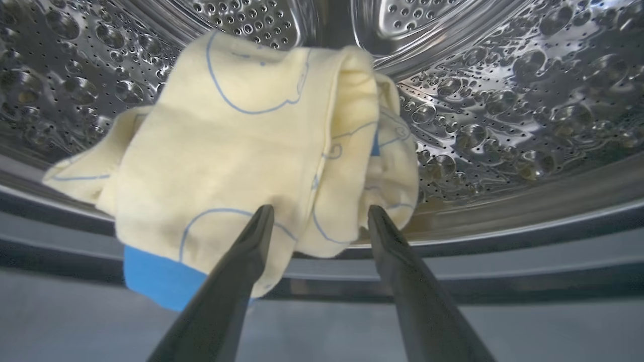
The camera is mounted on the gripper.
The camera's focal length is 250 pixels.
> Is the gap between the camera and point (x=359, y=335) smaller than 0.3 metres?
Yes
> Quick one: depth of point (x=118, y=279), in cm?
Approx. 12.2 centimetres
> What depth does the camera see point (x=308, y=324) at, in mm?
Approx. 128 millimetres
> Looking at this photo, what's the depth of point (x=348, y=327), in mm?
Approx. 126 millimetres
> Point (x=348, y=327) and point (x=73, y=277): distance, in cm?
Approx. 13.9 centimetres
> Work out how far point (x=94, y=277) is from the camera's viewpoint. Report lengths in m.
Approx. 0.116 metres
